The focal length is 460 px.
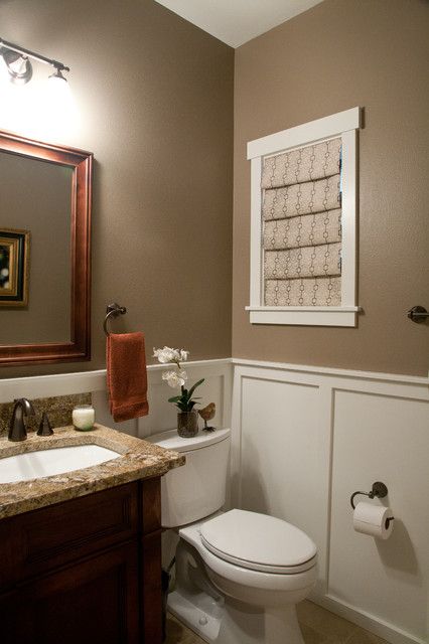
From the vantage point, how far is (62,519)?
1.17 m

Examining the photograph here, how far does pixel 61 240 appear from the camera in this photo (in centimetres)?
172

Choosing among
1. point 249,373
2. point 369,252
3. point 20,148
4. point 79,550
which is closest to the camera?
point 79,550

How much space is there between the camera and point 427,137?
1.73m

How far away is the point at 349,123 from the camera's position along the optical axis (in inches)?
76.2

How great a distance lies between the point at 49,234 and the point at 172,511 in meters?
1.14

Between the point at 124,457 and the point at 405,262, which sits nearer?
the point at 124,457

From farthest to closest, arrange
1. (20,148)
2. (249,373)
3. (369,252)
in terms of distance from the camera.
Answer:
(249,373) → (369,252) → (20,148)

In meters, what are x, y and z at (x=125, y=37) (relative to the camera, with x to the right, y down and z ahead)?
(-0.38, -1.20, 1.95)

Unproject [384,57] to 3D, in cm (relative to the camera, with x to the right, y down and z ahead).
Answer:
(68, -106, 185)

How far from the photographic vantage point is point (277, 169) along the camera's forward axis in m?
2.20

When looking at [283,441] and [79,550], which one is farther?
[283,441]

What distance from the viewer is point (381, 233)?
1.86 metres

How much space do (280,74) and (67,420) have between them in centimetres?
184

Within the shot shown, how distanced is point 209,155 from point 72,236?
91cm

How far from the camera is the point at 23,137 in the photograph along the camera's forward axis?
63.1 inches

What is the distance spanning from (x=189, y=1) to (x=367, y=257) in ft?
4.55

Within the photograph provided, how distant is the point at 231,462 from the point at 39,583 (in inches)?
53.4

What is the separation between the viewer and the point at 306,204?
81.7 inches

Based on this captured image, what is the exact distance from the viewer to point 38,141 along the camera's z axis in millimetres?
1636

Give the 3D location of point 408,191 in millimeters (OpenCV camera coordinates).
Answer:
(750, -504, 1785)

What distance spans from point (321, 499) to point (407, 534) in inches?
14.7

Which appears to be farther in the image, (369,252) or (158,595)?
(369,252)
